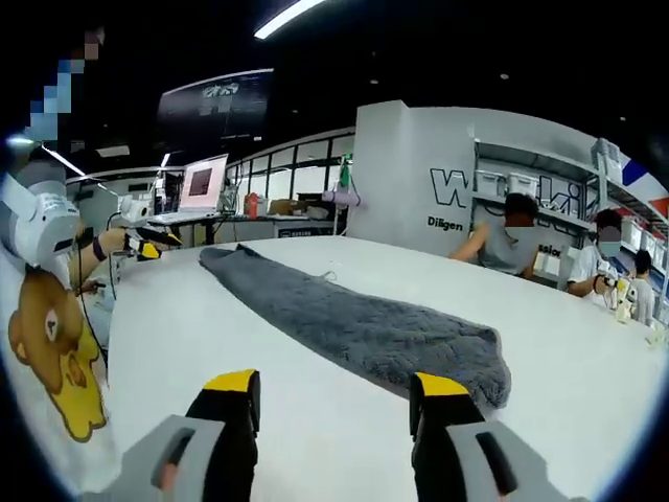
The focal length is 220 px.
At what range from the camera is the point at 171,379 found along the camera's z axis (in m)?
0.167

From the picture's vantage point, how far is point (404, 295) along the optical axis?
48.0cm

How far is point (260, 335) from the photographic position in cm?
28.7

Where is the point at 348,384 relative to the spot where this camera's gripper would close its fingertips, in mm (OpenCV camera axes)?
(1, 70, 85)

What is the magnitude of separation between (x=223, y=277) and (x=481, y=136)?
325.0 cm

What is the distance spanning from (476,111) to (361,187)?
214.2 centimetres

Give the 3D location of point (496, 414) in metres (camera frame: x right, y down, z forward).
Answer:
(0.167, 0.155, 0.146)

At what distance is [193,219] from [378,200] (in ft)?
8.806

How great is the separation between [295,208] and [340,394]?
3425 mm

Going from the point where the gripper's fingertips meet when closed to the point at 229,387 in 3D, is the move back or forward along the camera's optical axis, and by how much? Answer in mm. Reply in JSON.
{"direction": "back", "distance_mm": 48}

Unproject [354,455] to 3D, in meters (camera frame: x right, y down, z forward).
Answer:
(0.014, 0.148, 0.126)

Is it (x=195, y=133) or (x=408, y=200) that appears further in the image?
(x=408, y=200)

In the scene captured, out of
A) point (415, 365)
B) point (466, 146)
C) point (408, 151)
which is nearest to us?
point (415, 365)

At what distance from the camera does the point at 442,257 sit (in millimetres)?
996

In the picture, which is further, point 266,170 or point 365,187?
point 266,170

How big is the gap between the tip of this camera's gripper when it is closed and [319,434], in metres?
0.091

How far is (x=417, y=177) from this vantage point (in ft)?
9.069

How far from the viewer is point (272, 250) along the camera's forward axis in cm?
83.3

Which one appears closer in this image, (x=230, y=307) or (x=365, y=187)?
(x=230, y=307)

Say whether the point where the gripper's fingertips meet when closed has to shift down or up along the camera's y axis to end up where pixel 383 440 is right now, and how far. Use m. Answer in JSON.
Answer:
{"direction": "down", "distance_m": 0.091}

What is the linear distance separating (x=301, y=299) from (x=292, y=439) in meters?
0.245

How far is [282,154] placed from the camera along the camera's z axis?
16.440 ft

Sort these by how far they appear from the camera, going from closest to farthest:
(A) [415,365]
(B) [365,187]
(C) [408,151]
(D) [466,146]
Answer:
(A) [415,365]
(D) [466,146]
(C) [408,151]
(B) [365,187]

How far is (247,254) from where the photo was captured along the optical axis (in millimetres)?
602

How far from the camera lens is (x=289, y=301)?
35.1 cm

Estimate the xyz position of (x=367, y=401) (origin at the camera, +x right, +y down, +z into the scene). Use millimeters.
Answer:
(30, 133, 189)

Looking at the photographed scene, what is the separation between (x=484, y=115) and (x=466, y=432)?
3451mm
